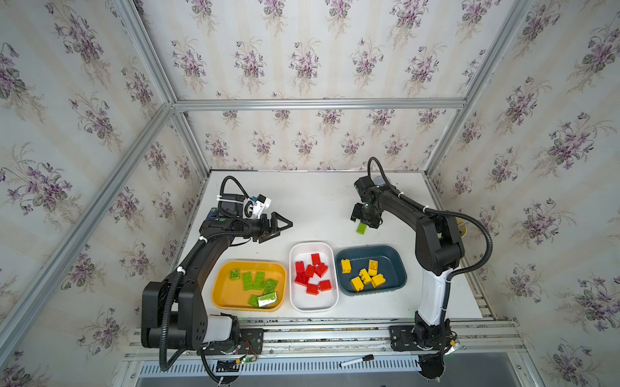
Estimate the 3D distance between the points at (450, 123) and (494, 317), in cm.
79.7
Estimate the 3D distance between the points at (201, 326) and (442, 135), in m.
1.212
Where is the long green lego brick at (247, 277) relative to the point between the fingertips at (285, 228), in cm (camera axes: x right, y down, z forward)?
-14.5, 18.8, 6.4
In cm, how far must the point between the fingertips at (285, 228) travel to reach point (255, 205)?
12.6
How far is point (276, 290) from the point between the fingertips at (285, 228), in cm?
23.2
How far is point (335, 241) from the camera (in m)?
0.983
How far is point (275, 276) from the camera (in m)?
0.878
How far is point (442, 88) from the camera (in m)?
0.973
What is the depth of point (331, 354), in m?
0.724
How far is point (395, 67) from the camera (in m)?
0.924
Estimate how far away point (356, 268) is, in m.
0.880
